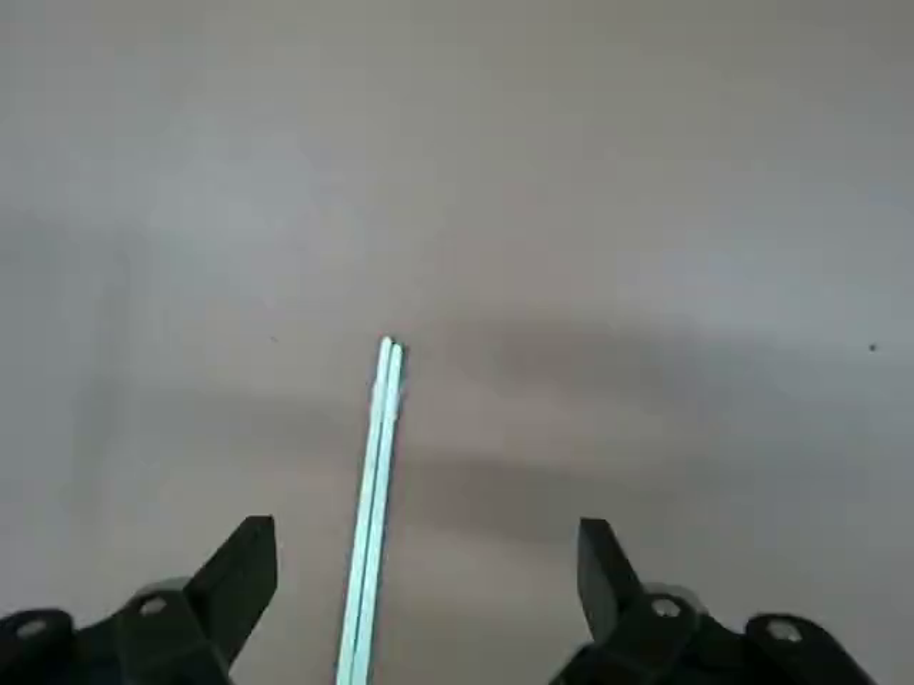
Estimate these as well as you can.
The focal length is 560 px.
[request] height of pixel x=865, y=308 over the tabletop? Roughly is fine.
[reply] 0 millimeters
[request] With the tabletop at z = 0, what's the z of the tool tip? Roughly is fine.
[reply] 122 millimeters
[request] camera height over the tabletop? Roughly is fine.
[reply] 272 millimeters
